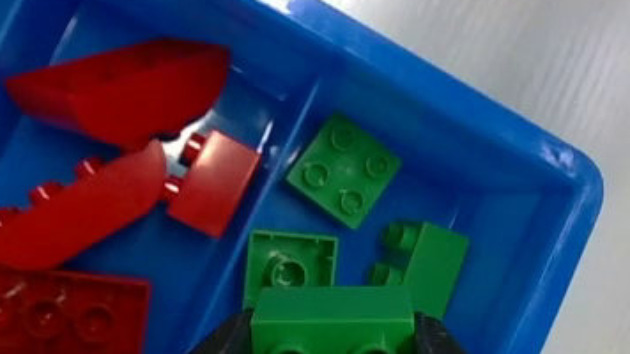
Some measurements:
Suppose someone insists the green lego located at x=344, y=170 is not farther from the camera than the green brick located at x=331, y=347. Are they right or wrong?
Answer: Wrong.
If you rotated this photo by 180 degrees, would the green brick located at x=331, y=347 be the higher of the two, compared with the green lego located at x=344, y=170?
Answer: Yes.
